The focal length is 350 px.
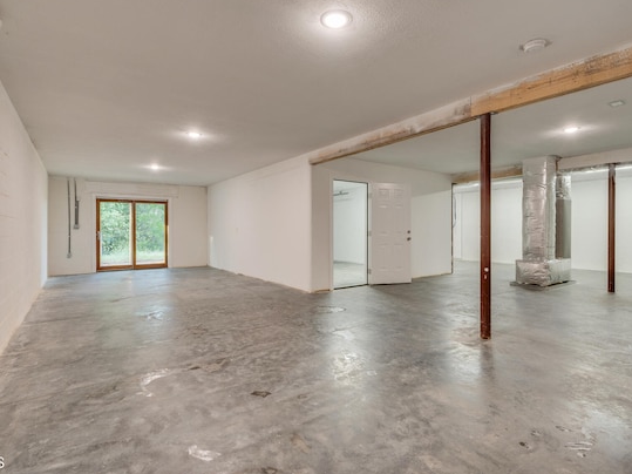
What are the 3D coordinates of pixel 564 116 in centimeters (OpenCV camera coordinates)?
(299, -144, 412)

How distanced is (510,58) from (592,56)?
0.61 metres

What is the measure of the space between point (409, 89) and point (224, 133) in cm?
264

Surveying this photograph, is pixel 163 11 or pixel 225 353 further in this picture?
pixel 225 353

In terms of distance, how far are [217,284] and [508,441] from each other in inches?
237

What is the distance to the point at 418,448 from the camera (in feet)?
5.88

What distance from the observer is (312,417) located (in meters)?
2.09

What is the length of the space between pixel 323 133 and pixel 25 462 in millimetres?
4320

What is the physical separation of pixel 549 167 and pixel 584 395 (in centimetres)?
524

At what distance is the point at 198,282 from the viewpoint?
736 centimetres

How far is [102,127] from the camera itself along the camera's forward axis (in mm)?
4533

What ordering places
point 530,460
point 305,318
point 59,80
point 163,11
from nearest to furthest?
point 530,460
point 163,11
point 59,80
point 305,318

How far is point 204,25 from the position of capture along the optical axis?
2230 millimetres

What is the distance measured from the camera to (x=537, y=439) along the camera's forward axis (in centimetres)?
186

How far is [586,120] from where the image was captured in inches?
169

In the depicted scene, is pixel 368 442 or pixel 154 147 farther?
pixel 154 147

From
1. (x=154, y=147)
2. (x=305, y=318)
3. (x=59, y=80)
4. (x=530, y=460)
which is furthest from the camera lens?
(x=154, y=147)

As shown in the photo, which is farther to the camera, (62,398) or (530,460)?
(62,398)

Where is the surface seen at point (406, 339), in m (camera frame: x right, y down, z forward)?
(0.92, 1.04, 3.52)

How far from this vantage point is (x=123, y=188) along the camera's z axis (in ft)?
30.7

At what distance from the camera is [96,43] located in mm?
2468

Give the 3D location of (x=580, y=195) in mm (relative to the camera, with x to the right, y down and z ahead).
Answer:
(7167, -1124, 9277)

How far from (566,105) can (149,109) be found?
4.58 m
